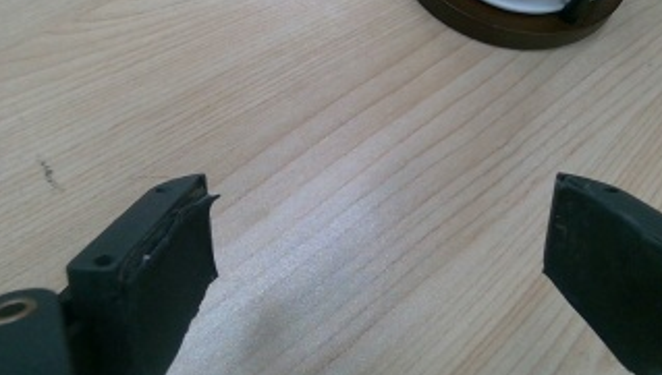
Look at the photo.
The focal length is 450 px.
Find the distance between the spot at column 617, row 168 and the camera.
(1) 17.4 centimeters
(2) 30.3 centimeters
1
In this picture, how far from the camera is the spot at column 231, row 251?
(1) 15.5 centimeters
(2) 10.6 centimeters
1
How far is the spot at column 129, row 75 from where the picture was taken?
(1) 9.0 centimeters
(2) 18.3 centimeters
(3) 37.1 centimeters
2
What's the camera depth reading for the spot at column 515, row 114?
(1) 18.3 centimeters
(2) 9.8 centimeters
(3) 34.2 centimeters
1
The spot at column 312, row 98 farther than the spot at column 181, row 276 by?
(1) 6.0 centimeters
(2) 9.8 centimeters
2
Let me know the depth of the spot at column 198, row 235.
(1) 9.0 centimeters
(2) 2.7 centimeters
(3) 4.1 centimeters
(4) 6.1 centimeters
1
Compute the norm of the vector from the spot at column 181, row 276 to the spot at column 231, row 251.
(1) 15.6 centimeters
(2) 33.9 centimeters
(3) 7.2 centimeters
3
how far is the spot at column 617, row 168 from the spot at column 515, row 114 in real life
(1) 8.7 centimeters
(2) 4.4 centimeters
2
